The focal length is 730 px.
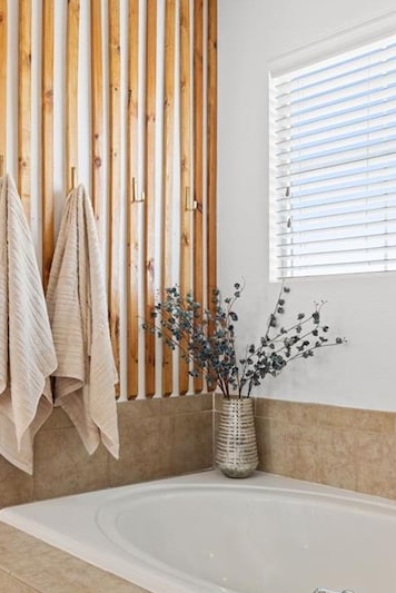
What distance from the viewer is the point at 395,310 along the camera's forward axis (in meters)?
2.36

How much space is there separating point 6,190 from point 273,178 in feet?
3.45

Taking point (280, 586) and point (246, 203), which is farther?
point (246, 203)

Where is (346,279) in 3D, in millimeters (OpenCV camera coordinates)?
(502, -55, 2523)

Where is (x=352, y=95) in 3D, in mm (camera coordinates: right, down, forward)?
(521, -681, 2563)

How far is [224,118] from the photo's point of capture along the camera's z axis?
3036 mm

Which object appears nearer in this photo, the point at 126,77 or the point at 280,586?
the point at 280,586

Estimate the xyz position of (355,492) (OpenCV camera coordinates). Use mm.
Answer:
(521, 650, 2426)

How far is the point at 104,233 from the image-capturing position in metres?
2.65

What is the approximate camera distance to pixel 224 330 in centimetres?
293

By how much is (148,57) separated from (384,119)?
946 mm

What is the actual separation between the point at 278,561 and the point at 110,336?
954 mm

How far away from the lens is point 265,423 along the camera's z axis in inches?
109

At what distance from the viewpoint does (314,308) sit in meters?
2.63

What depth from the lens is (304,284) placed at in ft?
8.79

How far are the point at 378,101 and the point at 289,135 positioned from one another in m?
0.41

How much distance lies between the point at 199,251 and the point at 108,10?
960mm

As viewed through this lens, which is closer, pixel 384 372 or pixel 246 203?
pixel 384 372

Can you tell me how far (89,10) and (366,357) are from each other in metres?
1.56

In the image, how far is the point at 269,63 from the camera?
2.84 meters

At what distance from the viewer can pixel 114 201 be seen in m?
2.68
